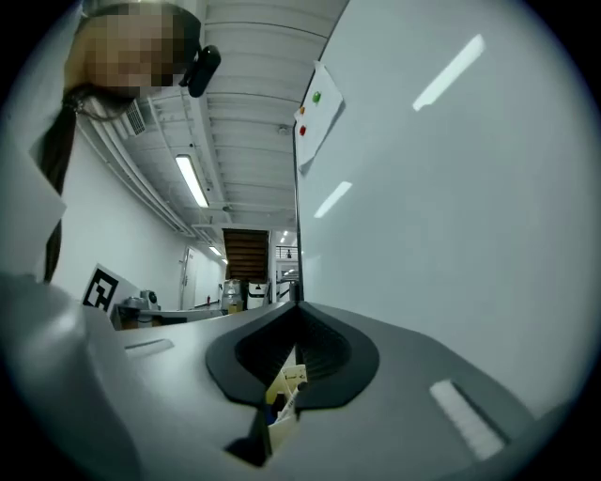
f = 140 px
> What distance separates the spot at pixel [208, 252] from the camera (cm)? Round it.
The spot at pixel [208, 252] lies at roughly 461 cm from the camera.
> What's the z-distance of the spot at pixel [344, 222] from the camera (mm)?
Seen from the camera, the spot at pixel [344, 222] lies at a depth of 164 mm.
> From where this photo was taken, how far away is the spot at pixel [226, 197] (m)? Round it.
The camera sees the spot at pixel [226, 197] at a depth of 2.56 m.
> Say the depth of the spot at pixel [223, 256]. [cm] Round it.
The spot at pixel [223, 256] lies at roughly 463 cm from the camera.
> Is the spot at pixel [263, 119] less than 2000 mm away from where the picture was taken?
Yes
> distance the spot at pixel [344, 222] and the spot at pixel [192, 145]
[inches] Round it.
The vector from the spot at pixel [344, 222] to the spot at pixel [192, 145] has a length of 90 in.
